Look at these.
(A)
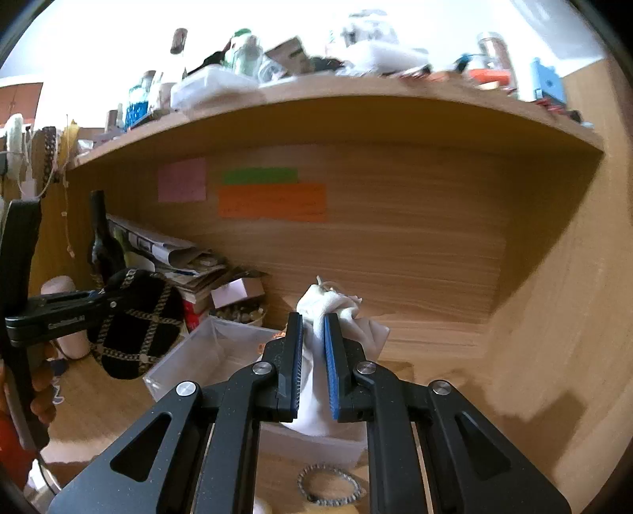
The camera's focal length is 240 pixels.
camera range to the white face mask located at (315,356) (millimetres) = 105
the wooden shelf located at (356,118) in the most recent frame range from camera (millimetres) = 199
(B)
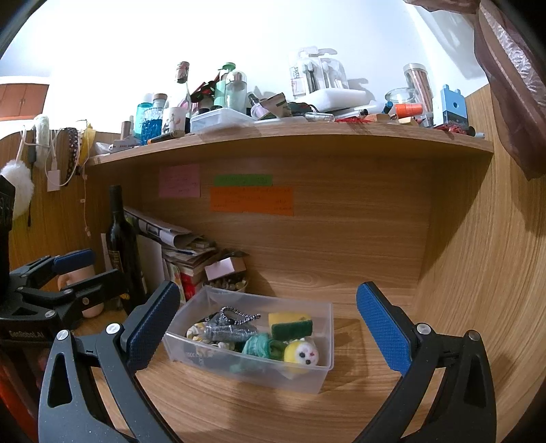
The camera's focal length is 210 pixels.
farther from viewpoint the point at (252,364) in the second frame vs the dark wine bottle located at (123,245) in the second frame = dark wine bottle located at (123,245) in the second frame
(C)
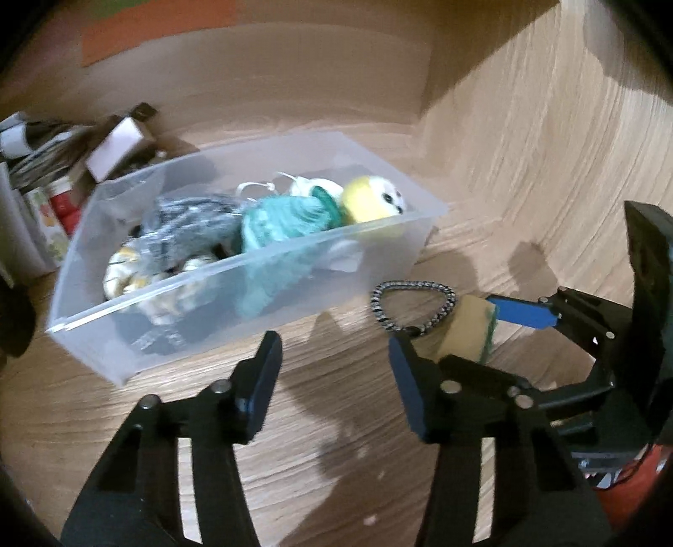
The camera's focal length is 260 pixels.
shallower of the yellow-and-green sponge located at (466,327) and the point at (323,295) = yellow-and-green sponge located at (466,327)
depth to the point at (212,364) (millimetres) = 149
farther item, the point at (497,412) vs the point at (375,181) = point at (375,181)
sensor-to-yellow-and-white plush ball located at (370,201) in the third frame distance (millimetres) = 152
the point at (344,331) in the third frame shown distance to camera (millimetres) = 177
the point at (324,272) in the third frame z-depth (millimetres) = 150
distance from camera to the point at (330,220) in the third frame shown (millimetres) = 136
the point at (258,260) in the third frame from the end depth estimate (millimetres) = 442
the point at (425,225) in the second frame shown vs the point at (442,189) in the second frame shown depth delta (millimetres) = 67
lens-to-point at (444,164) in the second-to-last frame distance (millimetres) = 283
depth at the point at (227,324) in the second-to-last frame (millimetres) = 294
